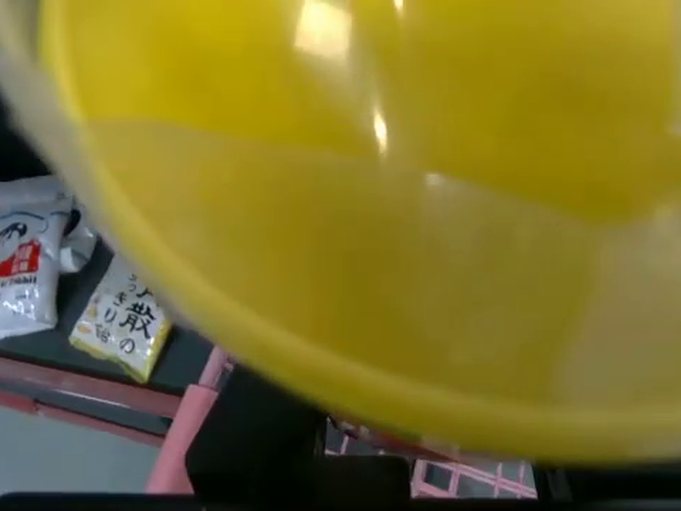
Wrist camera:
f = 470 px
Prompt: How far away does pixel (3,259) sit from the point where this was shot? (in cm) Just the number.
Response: 63

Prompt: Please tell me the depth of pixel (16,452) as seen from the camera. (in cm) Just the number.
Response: 115

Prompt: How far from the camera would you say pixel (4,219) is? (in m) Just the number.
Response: 0.66

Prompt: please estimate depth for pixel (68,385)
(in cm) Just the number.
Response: 58

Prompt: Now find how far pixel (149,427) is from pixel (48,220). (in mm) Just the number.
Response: 542

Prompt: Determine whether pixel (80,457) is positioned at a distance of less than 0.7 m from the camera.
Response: no

